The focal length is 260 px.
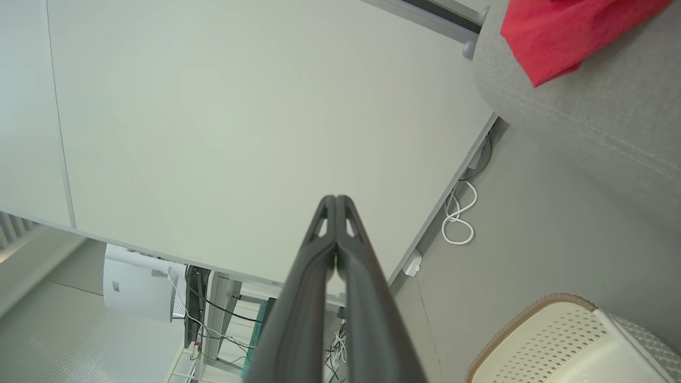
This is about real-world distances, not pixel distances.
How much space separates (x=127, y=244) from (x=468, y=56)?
125.4cm

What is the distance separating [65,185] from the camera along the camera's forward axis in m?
0.82

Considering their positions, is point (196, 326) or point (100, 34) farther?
point (196, 326)

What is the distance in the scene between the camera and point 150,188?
822 millimetres

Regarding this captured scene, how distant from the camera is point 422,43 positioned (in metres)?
0.62

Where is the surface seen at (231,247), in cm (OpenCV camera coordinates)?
(-38.7, 20.9, 94.7)

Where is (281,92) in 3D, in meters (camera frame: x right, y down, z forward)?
(-0.147, -0.256, 0.678)

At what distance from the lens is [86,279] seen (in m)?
2.28

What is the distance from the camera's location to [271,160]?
77.6 cm

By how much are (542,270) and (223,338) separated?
1.59 meters

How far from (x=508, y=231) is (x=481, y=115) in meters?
0.32

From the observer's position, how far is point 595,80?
0.18 meters

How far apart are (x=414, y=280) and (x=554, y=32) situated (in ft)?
3.17

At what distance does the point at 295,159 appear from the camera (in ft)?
2.54

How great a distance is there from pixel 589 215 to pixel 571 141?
1.244 feet

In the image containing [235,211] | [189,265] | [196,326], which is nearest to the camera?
[235,211]

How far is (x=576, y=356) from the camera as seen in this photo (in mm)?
402

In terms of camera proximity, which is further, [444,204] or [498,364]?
[444,204]

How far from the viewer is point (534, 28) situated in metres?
0.18

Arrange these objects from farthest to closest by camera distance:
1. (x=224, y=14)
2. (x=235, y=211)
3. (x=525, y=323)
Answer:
(x=235, y=211), (x=224, y=14), (x=525, y=323)

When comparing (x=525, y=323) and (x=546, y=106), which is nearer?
(x=546, y=106)

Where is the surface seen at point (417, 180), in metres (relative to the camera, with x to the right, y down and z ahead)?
(0.247, -0.032, 0.811)

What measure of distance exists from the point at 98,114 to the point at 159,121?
17.4 centimetres
